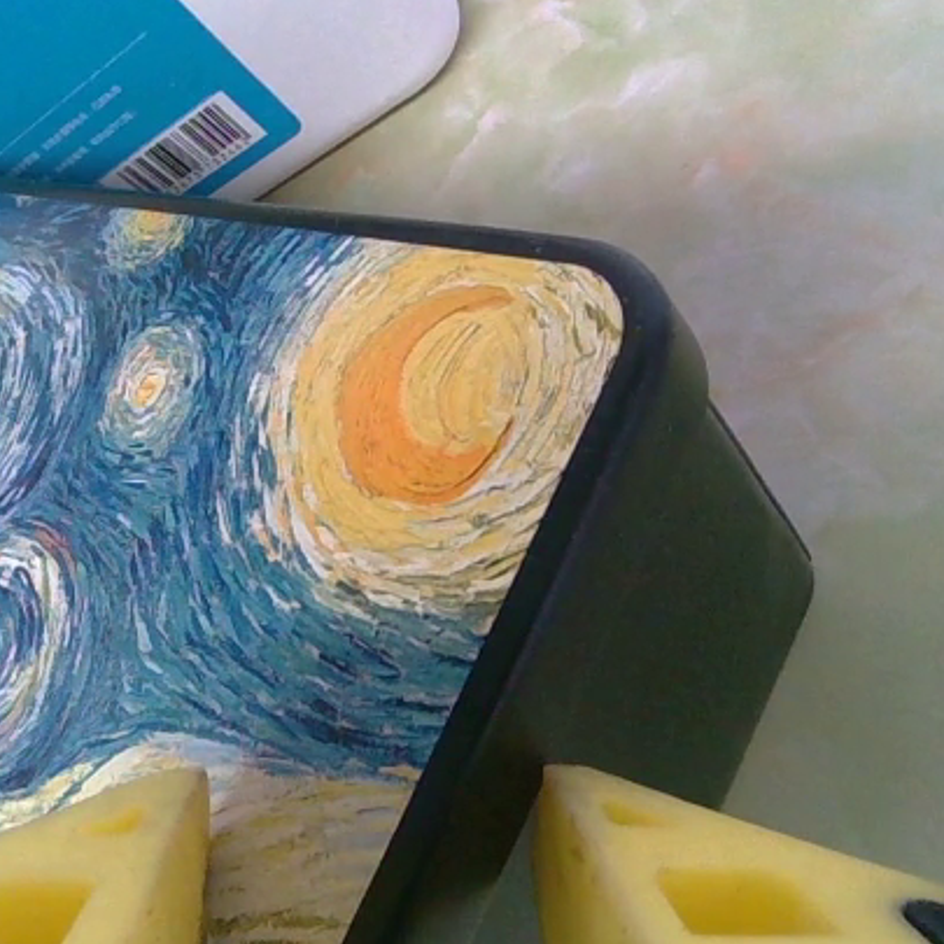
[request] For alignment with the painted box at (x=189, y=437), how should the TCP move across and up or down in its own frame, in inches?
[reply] You'd move 1.0 inches left and 0.9 inches up.
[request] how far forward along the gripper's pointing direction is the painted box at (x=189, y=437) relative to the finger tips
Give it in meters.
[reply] 0.045 meters ahead.
